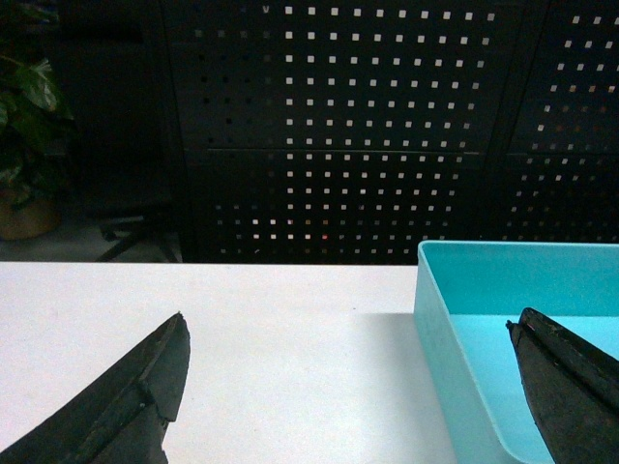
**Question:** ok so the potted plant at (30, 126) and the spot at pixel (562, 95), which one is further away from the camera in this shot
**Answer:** The potted plant at (30, 126)

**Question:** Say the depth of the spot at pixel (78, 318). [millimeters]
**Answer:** Roughly 451 millimeters

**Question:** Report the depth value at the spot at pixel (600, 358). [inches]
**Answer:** Roughly 3.2 inches

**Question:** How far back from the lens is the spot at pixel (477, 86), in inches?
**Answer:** Roughly 27.3 inches

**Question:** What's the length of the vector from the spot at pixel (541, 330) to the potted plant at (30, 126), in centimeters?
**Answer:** Roughly 181.5 centimeters

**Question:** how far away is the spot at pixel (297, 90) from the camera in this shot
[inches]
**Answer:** Roughly 26.9 inches

